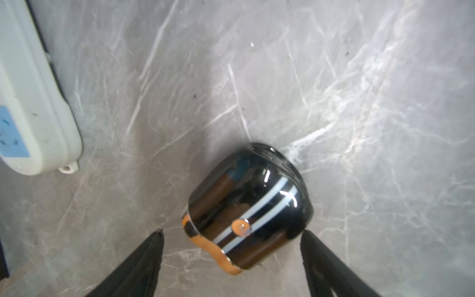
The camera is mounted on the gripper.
Prompt: Before approaching the electric shaver at x=247, y=205, how far must I move horizontally and vertically to be lined up?
Response: Adjust 0 inches right and 1 inch up.

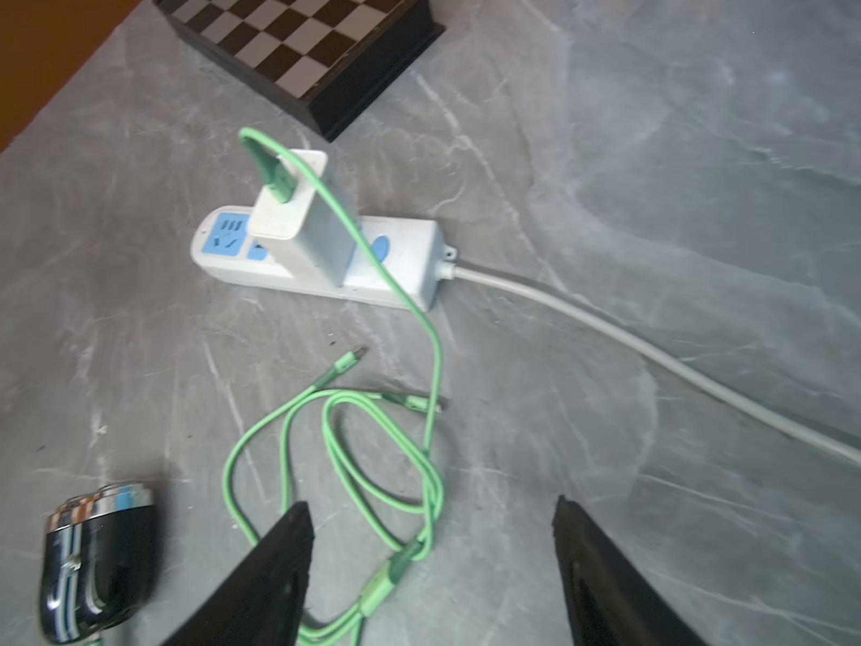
Prompt: Before approaching the white square charger block at x=310, y=241, how far must I move horizontally and vertically to be lined up?
Response: Adjust 3 inches left and 1 inch up.

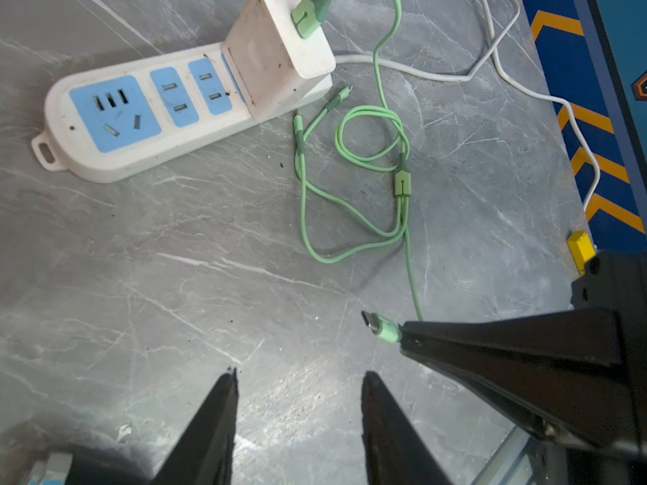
Prompt: Before approaching the white-and-blue power strip at x=147, y=119, how far must I move horizontally and vertically to be lined up?
Response: Adjust 3 inches left and 2 inches up.

